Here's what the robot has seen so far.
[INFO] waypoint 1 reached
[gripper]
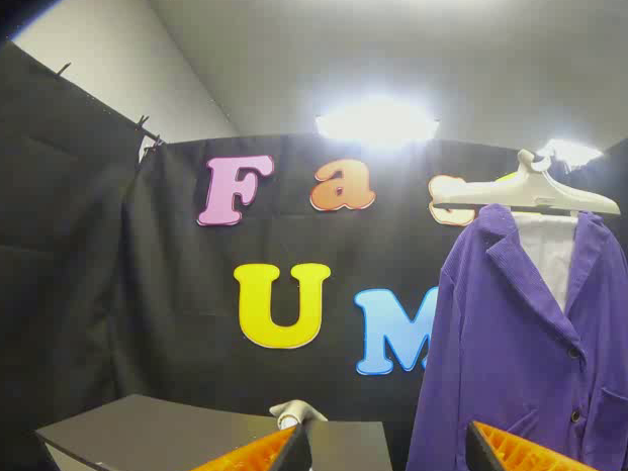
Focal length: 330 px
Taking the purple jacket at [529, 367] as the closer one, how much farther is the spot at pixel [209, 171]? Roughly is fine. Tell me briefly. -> 0.85 metres.
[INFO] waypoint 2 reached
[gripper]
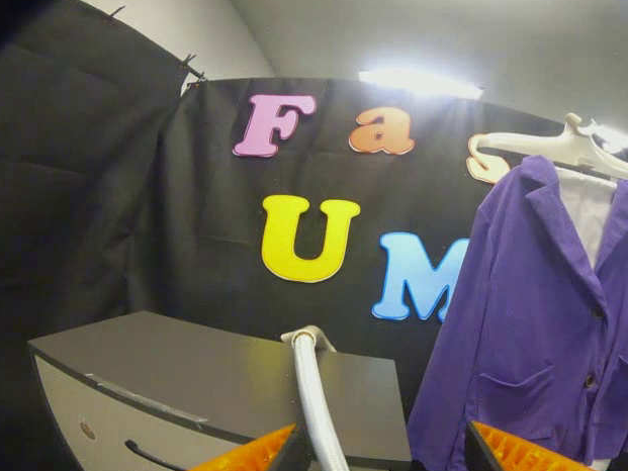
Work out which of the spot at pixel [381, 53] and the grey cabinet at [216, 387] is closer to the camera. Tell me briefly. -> the grey cabinet at [216, 387]
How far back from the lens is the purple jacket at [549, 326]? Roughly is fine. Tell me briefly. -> I'd estimate 0.37 metres.
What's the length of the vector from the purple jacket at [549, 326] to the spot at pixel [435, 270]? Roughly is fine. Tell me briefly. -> 0.59 metres
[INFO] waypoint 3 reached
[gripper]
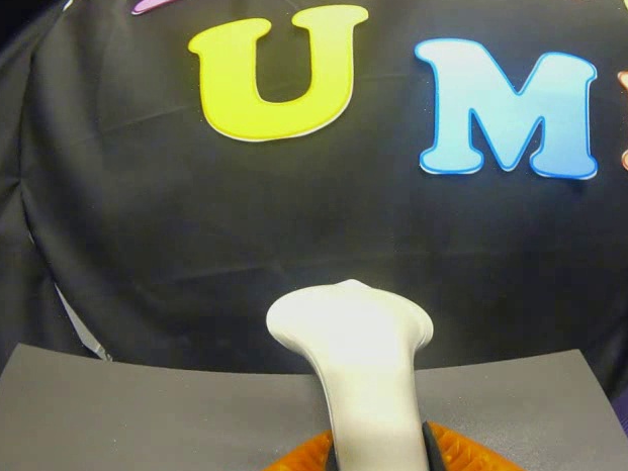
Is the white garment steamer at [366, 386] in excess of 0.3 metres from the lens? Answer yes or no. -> No.
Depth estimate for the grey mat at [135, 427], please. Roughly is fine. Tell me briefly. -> Approximately 0.16 metres.
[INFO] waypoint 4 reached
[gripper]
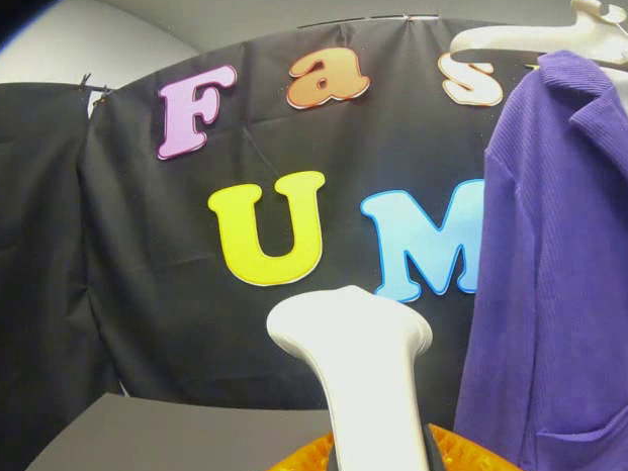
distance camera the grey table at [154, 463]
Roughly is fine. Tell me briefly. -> 0.27 metres or so.
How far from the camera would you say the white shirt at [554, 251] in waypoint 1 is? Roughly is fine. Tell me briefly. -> 0.45 metres.
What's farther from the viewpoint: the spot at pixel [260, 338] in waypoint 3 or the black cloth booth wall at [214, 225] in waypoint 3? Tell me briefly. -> the spot at pixel [260, 338] in waypoint 3
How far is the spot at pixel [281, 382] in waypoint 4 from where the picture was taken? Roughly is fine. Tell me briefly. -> It's 0.81 metres away.
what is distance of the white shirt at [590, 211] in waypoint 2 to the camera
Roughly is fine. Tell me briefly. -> Roughly 0.41 metres.
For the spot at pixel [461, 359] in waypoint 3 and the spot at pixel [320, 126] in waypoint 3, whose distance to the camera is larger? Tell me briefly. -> Farther: the spot at pixel [461, 359] in waypoint 3
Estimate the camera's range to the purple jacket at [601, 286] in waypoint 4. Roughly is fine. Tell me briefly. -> Depth: 0.18 metres.
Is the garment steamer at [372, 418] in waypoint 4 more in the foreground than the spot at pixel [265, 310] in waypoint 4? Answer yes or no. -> Yes.
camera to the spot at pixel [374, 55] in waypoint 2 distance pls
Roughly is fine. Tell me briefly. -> It's roughly 2.44 metres from the lens.
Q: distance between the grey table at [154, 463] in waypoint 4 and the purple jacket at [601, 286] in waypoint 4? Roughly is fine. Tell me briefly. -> Just about 0.51 metres.
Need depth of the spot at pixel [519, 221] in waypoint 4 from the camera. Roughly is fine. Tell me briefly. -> Maybe 0.22 metres.
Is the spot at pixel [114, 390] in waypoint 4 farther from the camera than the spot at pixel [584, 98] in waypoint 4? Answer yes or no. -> Yes.
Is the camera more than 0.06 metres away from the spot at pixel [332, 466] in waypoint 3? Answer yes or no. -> Yes.
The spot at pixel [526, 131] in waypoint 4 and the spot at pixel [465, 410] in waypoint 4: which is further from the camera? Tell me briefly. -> the spot at pixel [465, 410] in waypoint 4
